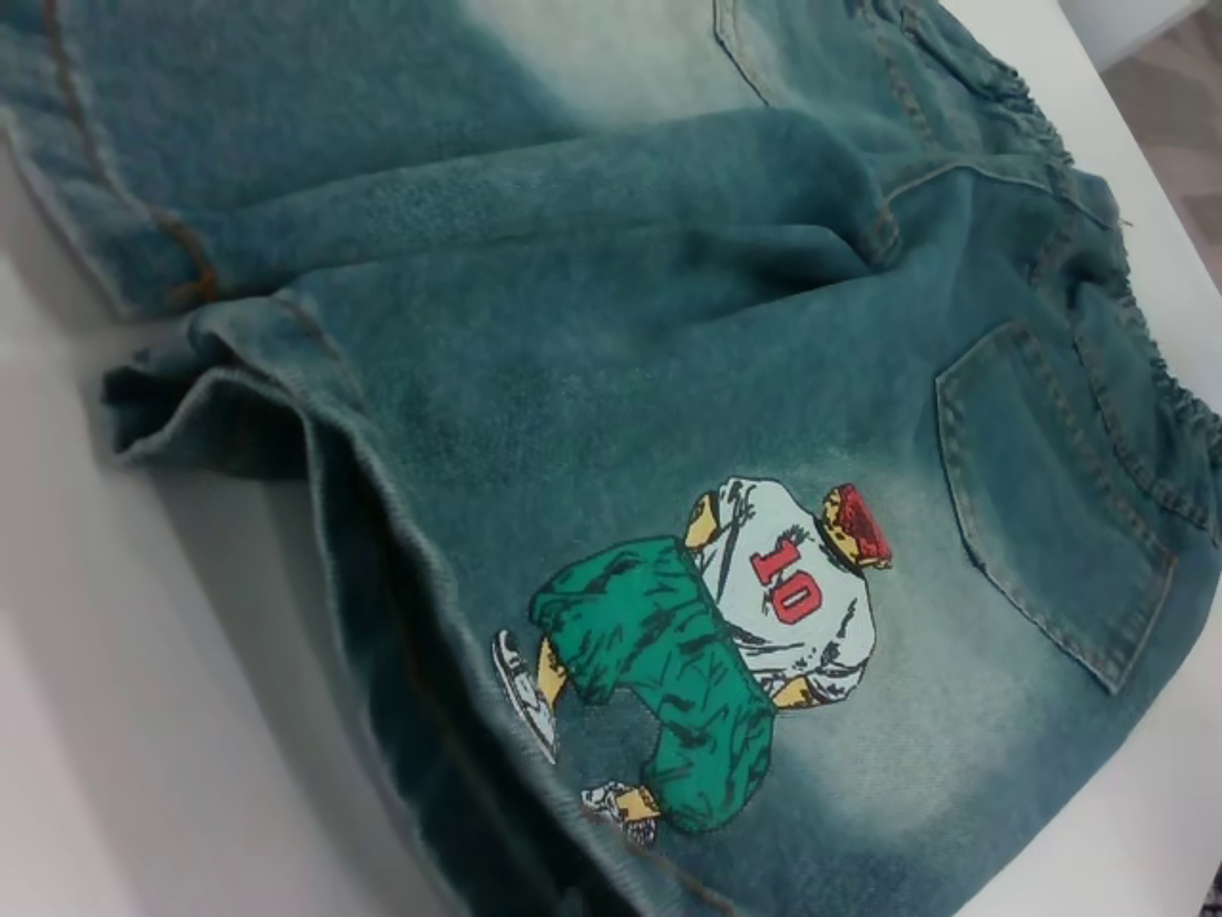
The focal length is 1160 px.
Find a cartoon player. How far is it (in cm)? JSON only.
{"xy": [739, 621], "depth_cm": 26.2}
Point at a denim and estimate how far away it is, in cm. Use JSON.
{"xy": [753, 281], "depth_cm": 31.6}
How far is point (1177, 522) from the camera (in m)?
0.47
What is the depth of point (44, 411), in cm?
17.5
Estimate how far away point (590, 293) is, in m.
0.27
